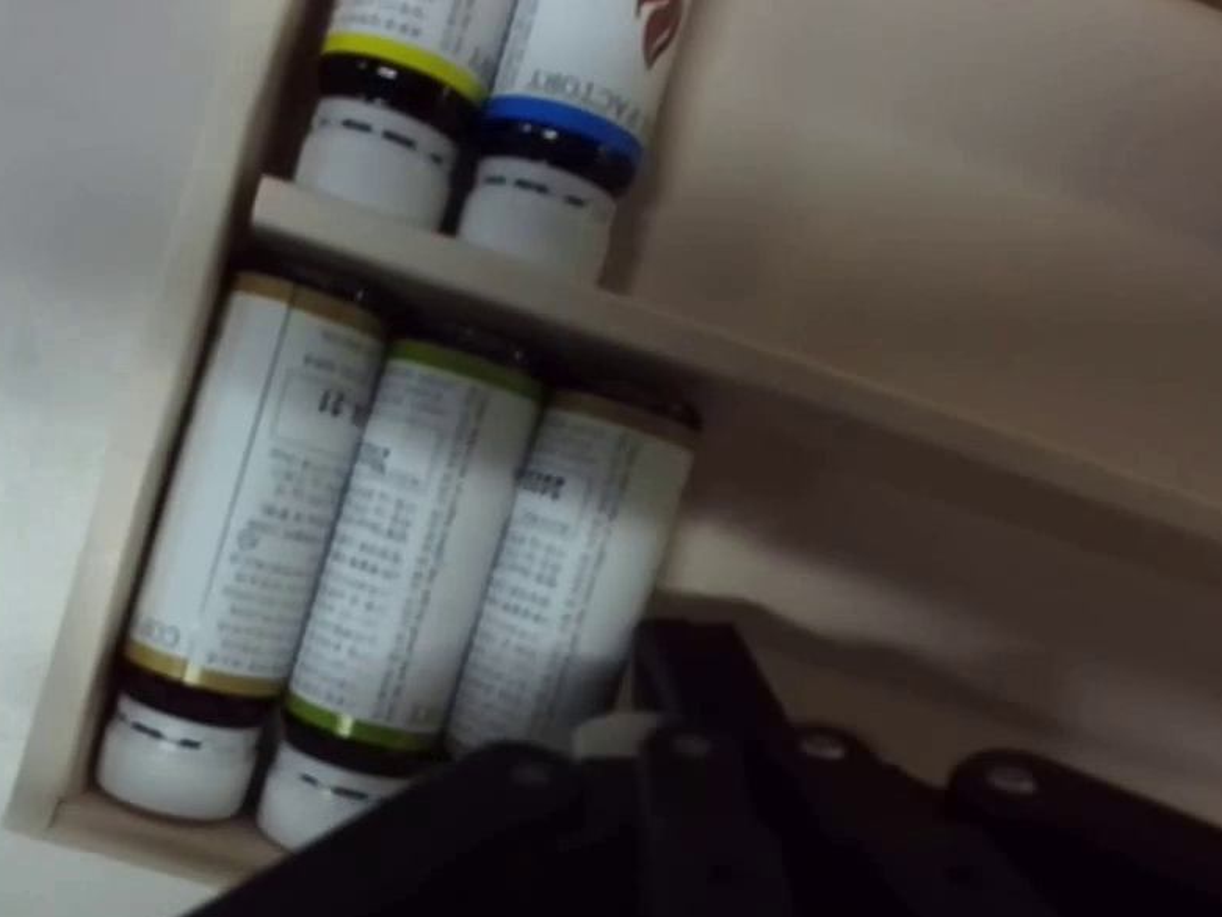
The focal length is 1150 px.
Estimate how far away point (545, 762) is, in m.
0.121
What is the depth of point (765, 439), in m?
0.176
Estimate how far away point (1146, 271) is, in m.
0.186
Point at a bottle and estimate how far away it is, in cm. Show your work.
Position in the image: (296, 350)
Opposite edges: (159, 812), (322, 271)
Span in pixels = √((322 - 159)² + (812 - 271)²) = 565 px
Actual span ≈ 7.5 cm
Depth = focal length · actual span / span in pixels = 1150 · 7.5 / 565 = 15.3 cm
